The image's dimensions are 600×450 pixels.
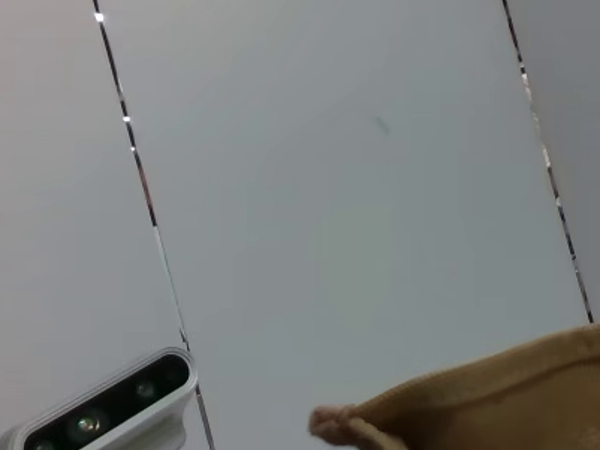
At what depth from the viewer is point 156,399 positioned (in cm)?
40.1

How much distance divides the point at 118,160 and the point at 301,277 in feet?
0.673

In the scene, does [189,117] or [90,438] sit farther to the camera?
[189,117]

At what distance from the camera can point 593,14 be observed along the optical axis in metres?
0.853

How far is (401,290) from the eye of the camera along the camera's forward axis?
3.006 ft

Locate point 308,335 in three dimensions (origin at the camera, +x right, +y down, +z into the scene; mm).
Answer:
(9, 109, 891)

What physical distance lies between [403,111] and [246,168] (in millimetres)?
176

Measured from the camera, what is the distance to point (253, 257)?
0.886m

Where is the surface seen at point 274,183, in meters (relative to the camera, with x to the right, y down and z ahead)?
(-0.025, -0.041, 0.898)

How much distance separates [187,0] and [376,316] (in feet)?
1.182

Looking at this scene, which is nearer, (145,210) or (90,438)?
(90,438)

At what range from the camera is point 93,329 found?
2.782 ft

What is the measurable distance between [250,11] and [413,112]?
0.634ft

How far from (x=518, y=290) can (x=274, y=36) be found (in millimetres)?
364

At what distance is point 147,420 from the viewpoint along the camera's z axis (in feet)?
1.300

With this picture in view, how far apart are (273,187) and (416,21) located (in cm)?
23.6

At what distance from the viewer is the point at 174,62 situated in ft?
2.910

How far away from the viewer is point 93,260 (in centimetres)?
85.3

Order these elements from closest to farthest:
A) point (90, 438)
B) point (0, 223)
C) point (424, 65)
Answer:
1. point (90, 438)
2. point (0, 223)
3. point (424, 65)

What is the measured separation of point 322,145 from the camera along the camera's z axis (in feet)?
2.992

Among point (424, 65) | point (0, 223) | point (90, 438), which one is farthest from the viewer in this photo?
point (424, 65)

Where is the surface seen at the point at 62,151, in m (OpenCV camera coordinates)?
(-0.217, -0.067, 0.856)
